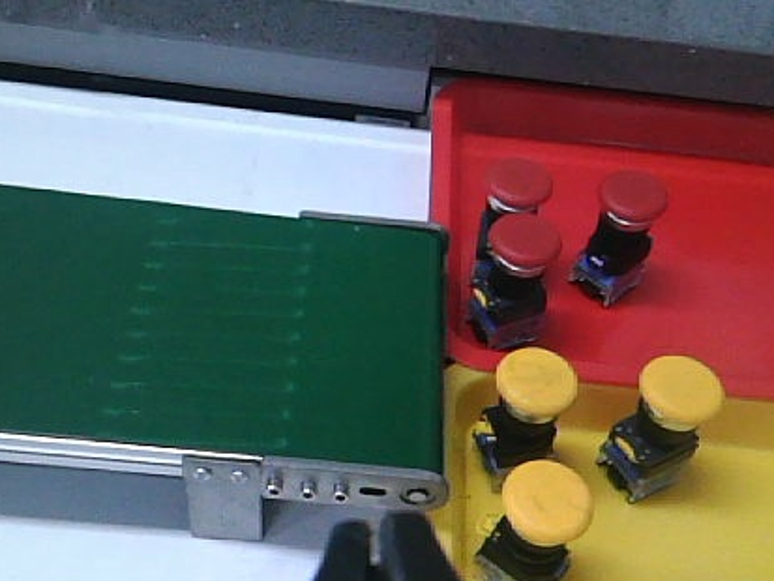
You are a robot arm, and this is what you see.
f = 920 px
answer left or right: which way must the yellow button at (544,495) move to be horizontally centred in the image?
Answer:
Left.
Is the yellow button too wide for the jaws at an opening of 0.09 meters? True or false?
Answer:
False.
